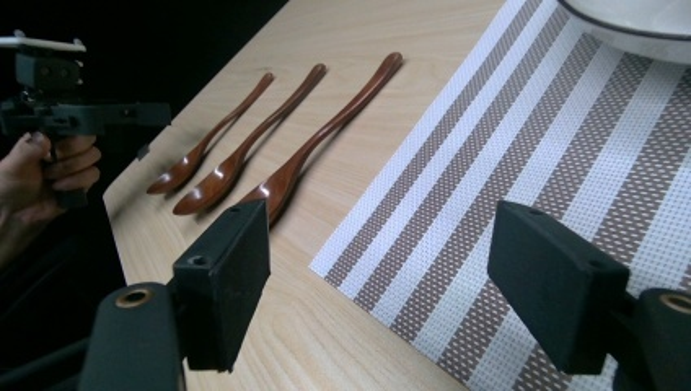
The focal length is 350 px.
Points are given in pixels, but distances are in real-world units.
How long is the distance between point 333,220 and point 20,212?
35.7 cm

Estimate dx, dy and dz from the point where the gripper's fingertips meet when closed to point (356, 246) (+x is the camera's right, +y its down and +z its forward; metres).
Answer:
(-0.003, 0.016, 0.057)

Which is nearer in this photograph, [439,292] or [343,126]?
[439,292]

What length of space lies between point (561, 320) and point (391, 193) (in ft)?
0.369

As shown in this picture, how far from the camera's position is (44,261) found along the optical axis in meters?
0.410

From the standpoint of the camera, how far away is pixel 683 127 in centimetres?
11.8

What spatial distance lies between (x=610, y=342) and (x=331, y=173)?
0.555 feet

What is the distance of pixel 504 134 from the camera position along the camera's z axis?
6.30 inches

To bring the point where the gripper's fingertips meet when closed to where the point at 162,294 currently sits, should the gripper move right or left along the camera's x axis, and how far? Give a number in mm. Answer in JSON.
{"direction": "left", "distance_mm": 42}

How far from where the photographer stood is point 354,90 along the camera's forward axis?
0.889 feet

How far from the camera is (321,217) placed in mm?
198

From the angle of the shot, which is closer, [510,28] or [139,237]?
[510,28]

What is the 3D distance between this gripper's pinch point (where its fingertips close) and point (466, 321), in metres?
0.048

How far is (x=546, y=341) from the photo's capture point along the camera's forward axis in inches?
2.95

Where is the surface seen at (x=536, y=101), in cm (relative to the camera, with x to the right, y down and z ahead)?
(8.8, -4.3, 16.0)

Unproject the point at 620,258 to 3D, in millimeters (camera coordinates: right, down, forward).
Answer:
(83, 18, 105)

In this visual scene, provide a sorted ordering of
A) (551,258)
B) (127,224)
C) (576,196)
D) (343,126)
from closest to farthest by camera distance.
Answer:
(551,258) < (576,196) < (343,126) < (127,224)

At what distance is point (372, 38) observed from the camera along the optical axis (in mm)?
314

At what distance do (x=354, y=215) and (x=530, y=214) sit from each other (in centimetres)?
10.5

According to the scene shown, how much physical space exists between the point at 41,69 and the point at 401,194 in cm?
36.7

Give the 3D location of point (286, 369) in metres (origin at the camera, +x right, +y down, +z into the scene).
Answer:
(-0.025, 0.073, 0.150)

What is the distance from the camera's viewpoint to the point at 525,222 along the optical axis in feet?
0.273

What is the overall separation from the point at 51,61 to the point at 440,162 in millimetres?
379

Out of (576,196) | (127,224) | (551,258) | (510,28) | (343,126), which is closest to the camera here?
(551,258)

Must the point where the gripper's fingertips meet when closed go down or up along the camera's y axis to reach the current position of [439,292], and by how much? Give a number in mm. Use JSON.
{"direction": "down", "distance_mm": 27}

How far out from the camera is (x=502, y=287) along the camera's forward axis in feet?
0.314

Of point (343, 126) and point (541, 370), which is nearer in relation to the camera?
point (541, 370)
